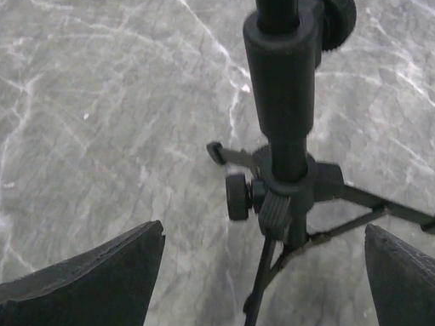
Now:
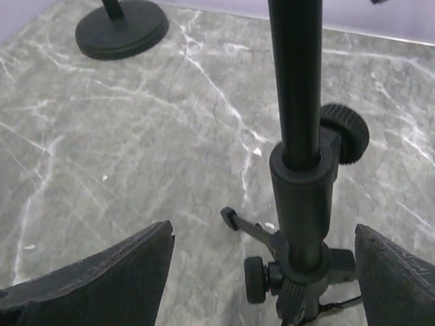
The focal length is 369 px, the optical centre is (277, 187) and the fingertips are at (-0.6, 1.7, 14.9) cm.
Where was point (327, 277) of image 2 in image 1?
[312, 190]
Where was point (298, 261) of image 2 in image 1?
[281, 168]
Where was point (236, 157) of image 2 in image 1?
[223, 94]
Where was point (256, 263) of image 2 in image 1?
[239, 180]
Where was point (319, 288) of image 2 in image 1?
[304, 203]
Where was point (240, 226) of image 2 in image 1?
[226, 159]
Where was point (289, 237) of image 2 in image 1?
[270, 140]
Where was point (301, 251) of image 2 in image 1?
[284, 153]
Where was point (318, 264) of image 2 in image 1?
[303, 173]
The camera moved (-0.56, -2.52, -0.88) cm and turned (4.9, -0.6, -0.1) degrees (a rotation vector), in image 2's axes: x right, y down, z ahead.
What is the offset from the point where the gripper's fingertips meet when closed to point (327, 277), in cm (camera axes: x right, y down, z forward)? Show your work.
Same point in image 1: (312, 190)
Lens distortion: small
Without the rotation = (312, 190) rotated by (-4.9, 0.6, 0.1) degrees = (316, 222)
Parallax in y = 222 − 277 = -55 px
Pixels from centre = 222 − 187 = 35 px
Depth = (focal length × move down − pixels from centre × move ahead) ÷ parallax = (369 × (-2.52) − 35 × (-0.88)) ÷ (-55) = (-929.88 − (-30.8)) ÷ (-55) = -899.08 ÷ (-55) = 16.3 cm
Right of the camera = (x − centre x) × depth ÷ focal length = (327 − 277) × 16.3 ÷ 369 = 2.2 cm
Down from the camera = (y − centre y) × depth ÷ focal length = (277 − 187) × 16.3 ÷ 369 = 4.0 cm
Offset = (right, down, depth) − fingertips = (2.2, 4.0, 16.3) − (-0.6, 1.7, 14.9) = (2.8, 2.3, 1.4) cm
Is that point where the fingertips would close? no
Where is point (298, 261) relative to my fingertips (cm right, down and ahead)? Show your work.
Same point in image 1: (281, 168)
Lens distortion: small
Without the rotation = (281, 168) rotated by (-4.9, 0.6, 0.1) degrees = (285, 200)
Parallax in y = 200 − 261 = -61 px
Pixels from centre = 200 − 187 = 13 px
Depth = (focal length × move down − pixels from centre × move ahead) ÷ parallax = (369 × (-2.52) − 13 × (-0.88)) ÷ (-61) = (-929.88 − (-11.44)) ÷ (-61) = -918.44 ÷ (-61) = 15.1 cm
Right of the camera = (x − centre x) × depth ÷ focal length = (298 − 277) × 15.1 ÷ 369 = 0.9 cm
Down from the camera = (y − centre y) × depth ÷ focal length = (261 − 187) × 15.1 ÷ 369 = 3.0 cm
Offset = (right, down, depth) − fingertips = (0.9, 3.0, 15.1) − (-0.6, 1.7, 14.9) = (1.5, 1.3, 0.2) cm
Is that point where the fingertips would close? yes
